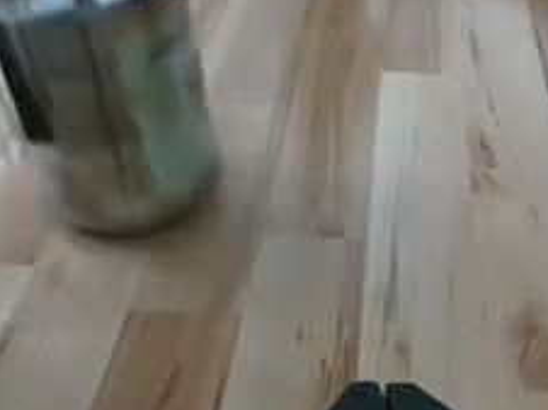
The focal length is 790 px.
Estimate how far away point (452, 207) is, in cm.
34.2
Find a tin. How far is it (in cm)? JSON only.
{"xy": [93, 86], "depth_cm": 28.6}
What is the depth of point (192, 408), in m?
0.263
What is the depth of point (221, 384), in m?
0.271
